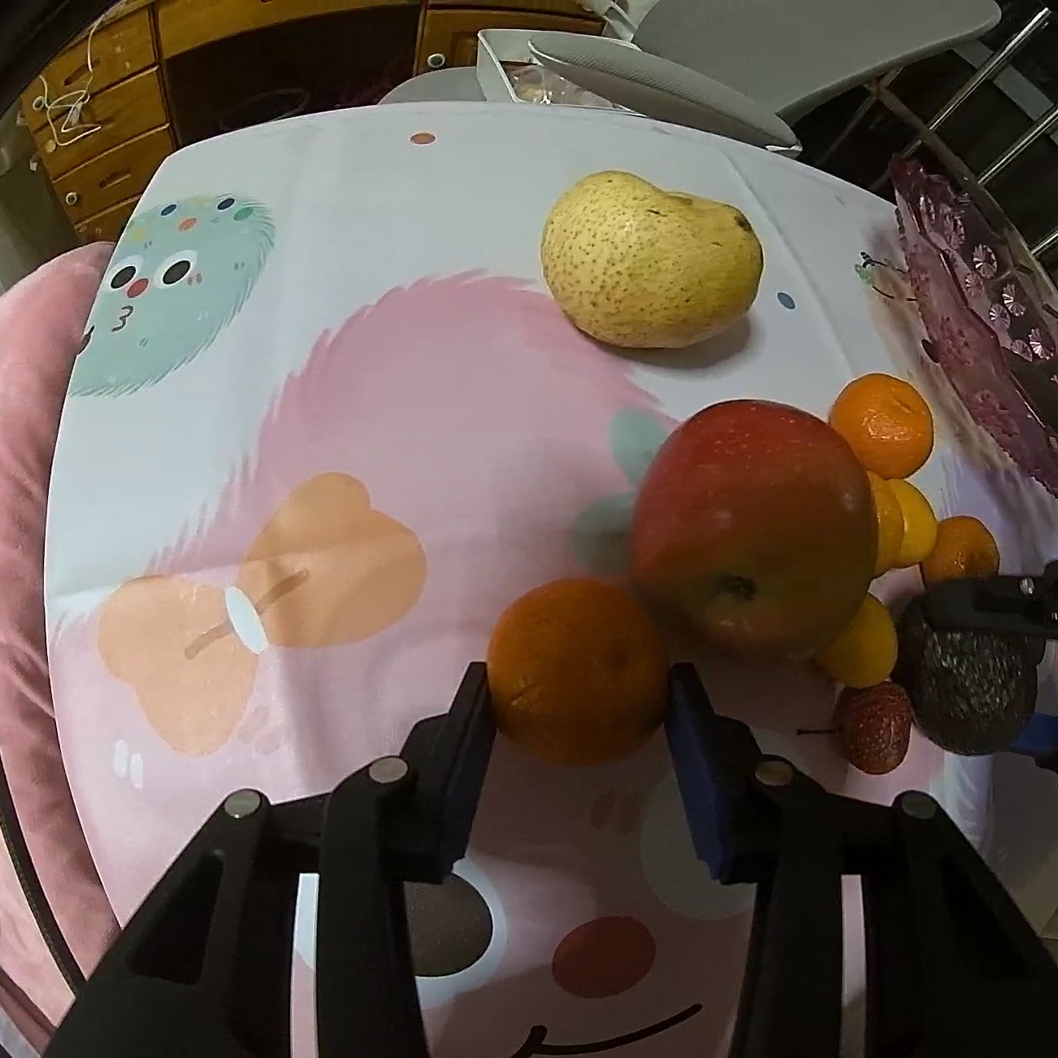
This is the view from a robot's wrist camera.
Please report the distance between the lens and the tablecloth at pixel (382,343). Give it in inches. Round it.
The distance from the camera to the tablecloth at pixel (382,343) is 6 inches.
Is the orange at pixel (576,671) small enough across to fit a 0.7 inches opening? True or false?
false
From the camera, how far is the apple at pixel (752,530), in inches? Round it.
The apple at pixel (752,530) lies at roughly 4 inches from the camera.
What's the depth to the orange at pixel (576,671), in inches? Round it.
The depth of the orange at pixel (576,671) is 4 inches.
